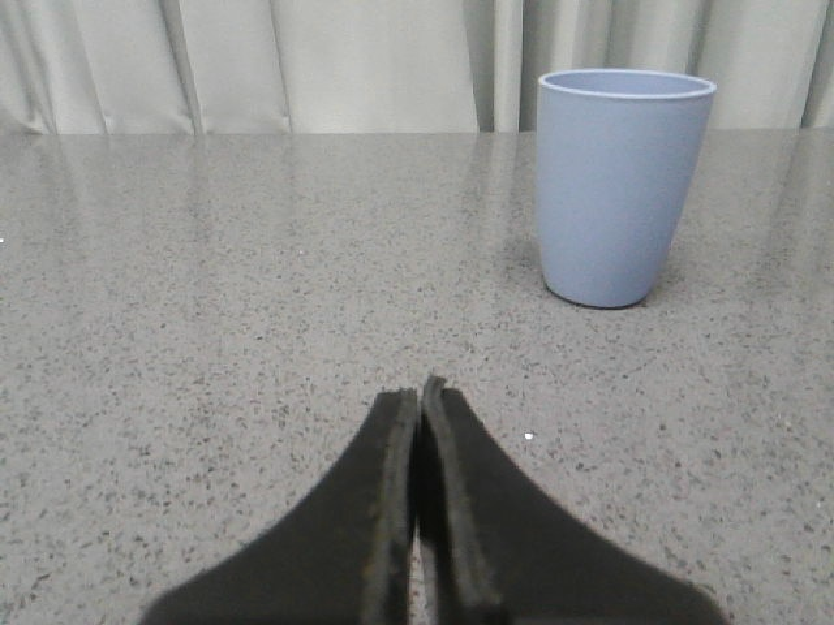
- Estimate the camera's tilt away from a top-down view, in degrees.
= 61
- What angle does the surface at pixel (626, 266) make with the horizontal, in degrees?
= 81
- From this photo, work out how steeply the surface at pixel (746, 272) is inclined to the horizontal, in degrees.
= 0
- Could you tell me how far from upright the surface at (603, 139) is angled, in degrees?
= 9
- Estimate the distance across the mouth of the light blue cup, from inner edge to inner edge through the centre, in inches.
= 2.9
